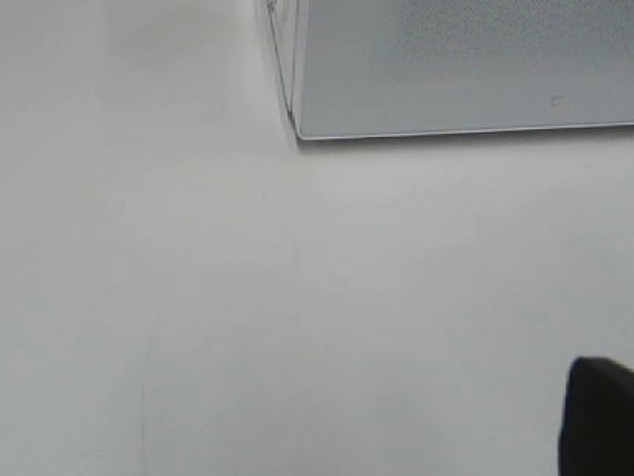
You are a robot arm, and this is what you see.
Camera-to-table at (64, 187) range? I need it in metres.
0.514
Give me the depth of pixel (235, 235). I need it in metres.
0.494
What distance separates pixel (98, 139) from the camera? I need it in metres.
0.548
